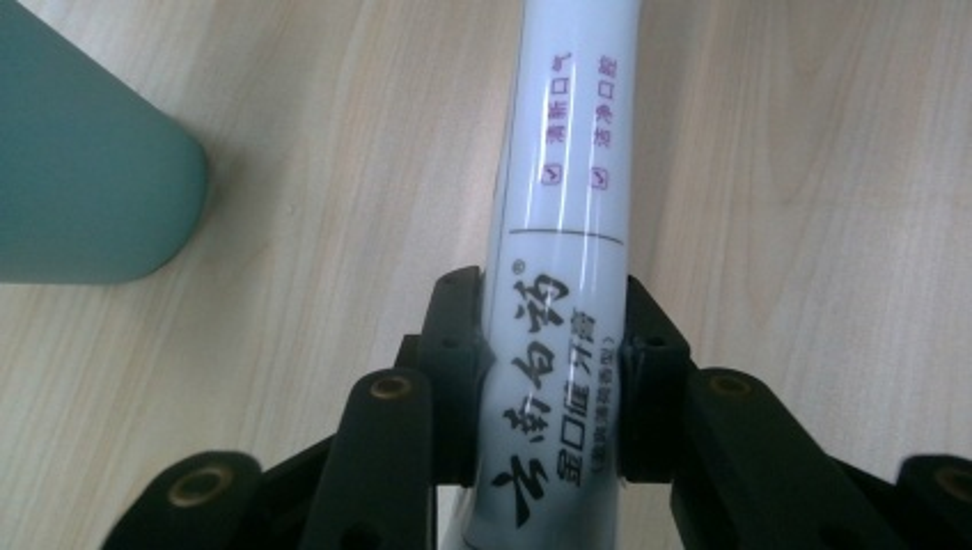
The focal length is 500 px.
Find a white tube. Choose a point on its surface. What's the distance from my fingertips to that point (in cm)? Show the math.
Where the fingertips would meet: pixel (528, 308), depth ≈ 11.4 cm
White tube: pixel (542, 500), depth ≈ 7.6 cm
Forward = object depth - fingertip depth = 7.6 - 11.4 = -3.8 cm
Right of the fingertips ≈ -0.1 cm
Down from the fingertips ≈ 2.7 cm
Total distance = √(forward² + right² + down²) = √((-3.8)² + (-0.1)² + 2.7²) = 4.7 cm
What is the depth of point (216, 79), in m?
0.189
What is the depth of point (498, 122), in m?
0.175
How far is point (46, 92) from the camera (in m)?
0.119
